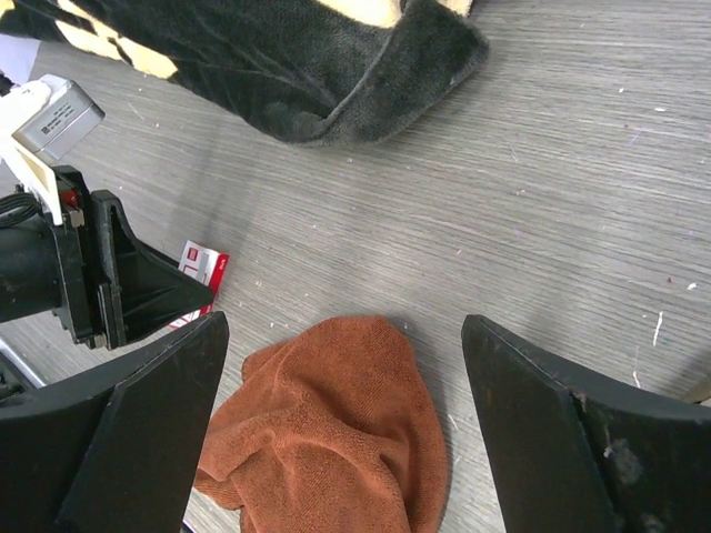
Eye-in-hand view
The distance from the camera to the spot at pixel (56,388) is 0.084m.
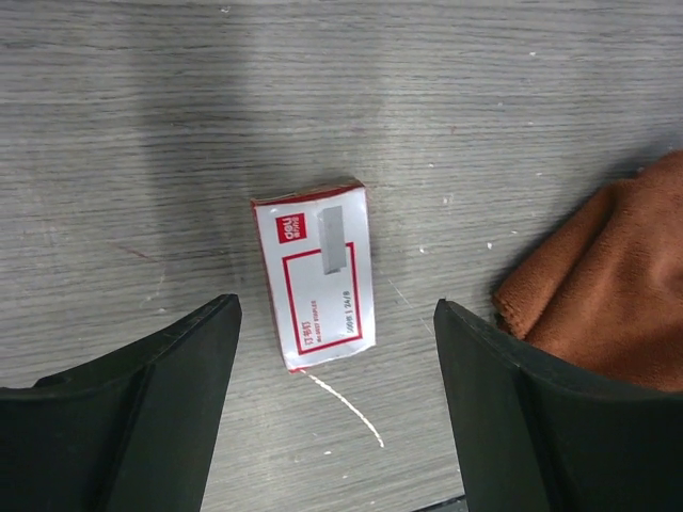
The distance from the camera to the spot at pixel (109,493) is 0.068m.
